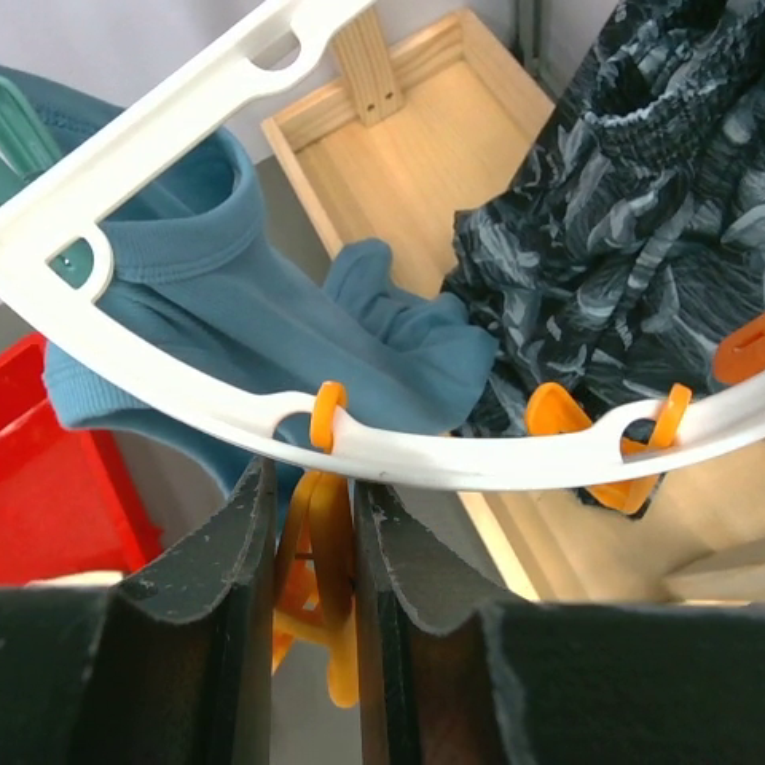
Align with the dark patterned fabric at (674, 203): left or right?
In the photo, the dark patterned fabric at (674, 203) is found to the right of the gripper.
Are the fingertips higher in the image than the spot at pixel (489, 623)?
Yes.
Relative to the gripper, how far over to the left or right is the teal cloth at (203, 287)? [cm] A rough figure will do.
Laterally, the teal cloth at (203, 287) lies away from the gripper tips by 4 cm left.
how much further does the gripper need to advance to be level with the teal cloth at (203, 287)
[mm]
Moving straight along its axis, the tool tip reaches the level of the teal cloth at (203, 287) after 70 mm.
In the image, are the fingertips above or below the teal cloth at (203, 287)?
In the image, the fingertips are below the teal cloth at (203, 287).
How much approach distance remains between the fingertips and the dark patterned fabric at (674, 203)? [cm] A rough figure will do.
Measured along the approach axis, the fingertips are short of the dark patterned fabric at (674, 203) by 15 cm.
